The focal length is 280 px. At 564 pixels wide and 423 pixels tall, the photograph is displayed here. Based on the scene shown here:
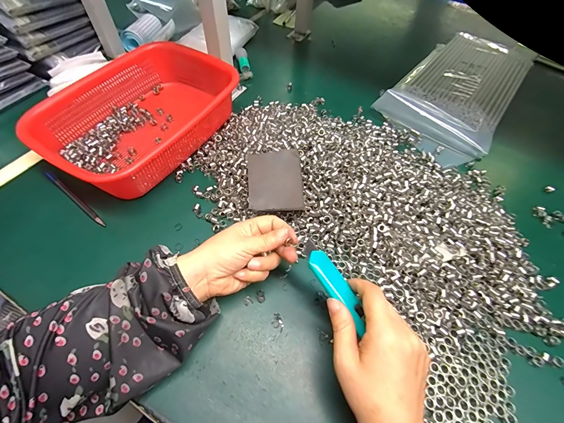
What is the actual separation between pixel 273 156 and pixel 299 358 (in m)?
0.240

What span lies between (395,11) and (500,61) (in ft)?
1.140

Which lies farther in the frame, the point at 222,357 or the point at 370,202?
the point at 370,202

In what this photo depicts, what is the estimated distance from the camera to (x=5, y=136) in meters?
0.541

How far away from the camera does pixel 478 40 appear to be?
0.648 metres

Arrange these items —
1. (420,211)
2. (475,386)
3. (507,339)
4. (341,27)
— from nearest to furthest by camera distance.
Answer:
1. (475,386)
2. (507,339)
3. (420,211)
4. (341,27)

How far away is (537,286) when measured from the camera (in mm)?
346

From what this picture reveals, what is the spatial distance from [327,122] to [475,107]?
0.272 metres

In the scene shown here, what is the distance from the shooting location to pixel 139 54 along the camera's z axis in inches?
18.85

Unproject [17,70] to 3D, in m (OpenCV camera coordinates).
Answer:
(-0.488, -0.260, 0.514)

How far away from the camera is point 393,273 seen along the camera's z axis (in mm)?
341

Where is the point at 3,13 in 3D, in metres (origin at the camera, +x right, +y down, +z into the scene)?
(-0.465, -0.330, 0.465)

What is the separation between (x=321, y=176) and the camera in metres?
0.383

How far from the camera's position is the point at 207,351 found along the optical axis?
291 mm

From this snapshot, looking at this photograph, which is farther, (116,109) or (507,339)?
(116,109)

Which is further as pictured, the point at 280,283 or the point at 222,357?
the point at 280,283

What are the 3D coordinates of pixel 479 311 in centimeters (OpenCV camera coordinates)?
(22.9, 11.5, 32.2)

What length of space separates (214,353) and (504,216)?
43.1cm

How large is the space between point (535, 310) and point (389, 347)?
24.5 centimetres

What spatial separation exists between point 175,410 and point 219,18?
0.513m

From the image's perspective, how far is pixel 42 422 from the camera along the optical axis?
0.792ft

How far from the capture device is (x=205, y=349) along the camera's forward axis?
0.958 ft

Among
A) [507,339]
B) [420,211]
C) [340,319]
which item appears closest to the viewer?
[340,319]
